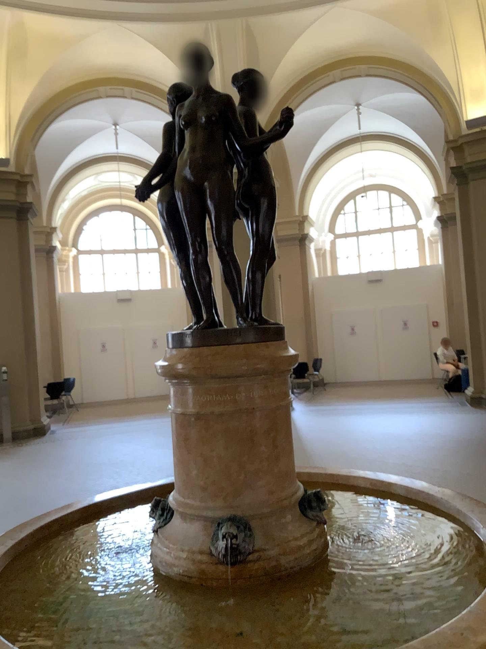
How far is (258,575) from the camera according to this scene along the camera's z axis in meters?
1.72

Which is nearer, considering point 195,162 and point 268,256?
point 195,162

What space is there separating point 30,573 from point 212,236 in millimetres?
1471

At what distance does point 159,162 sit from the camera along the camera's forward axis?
78.4 inches

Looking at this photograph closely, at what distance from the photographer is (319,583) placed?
1.83 meters

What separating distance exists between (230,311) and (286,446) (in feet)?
1.68

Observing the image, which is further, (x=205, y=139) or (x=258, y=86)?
(x=258, y=86)

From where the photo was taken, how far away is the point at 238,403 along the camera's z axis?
1.81 metres

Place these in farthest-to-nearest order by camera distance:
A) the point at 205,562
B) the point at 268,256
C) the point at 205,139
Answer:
1. the point at 268,256
2. the point at 205,139
3. the point at 205,562

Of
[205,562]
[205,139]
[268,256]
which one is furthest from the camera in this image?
[268,256]

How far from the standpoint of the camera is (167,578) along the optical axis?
180 centimetres

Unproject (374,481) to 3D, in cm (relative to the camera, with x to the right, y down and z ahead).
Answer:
(62, 75, 257)

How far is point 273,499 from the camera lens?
1837 mm

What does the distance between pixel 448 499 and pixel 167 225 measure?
5.18 feet

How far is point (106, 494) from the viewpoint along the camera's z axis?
2.65m

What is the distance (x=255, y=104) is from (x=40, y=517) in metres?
1.92

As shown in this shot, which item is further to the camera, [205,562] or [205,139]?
[205,139]

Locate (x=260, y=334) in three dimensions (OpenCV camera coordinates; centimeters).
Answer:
(6, 4, 187)

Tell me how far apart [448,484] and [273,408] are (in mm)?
2309

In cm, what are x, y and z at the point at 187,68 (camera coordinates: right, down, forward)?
(-20, -89, 190)

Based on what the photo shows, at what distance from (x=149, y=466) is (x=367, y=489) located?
2725mm

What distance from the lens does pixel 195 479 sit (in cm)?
184

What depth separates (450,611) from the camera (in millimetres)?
1454
